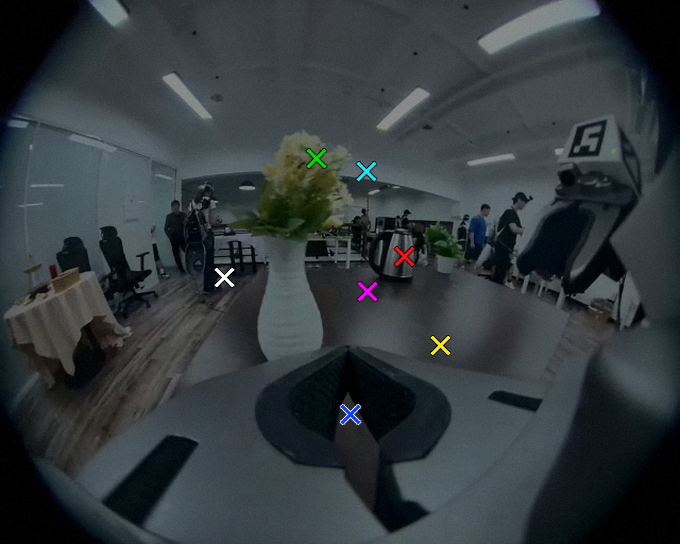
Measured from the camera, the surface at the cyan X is 336.2cm away.
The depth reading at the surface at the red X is 63.4cm.
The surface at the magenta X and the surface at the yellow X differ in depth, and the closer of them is the surface at the yellow X.
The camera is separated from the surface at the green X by 14.3cm.
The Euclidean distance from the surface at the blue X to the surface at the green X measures 28.8cm.
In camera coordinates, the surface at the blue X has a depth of 15.2cm.
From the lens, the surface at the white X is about 253.7cm away.
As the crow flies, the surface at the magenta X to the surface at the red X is 23.7cm.
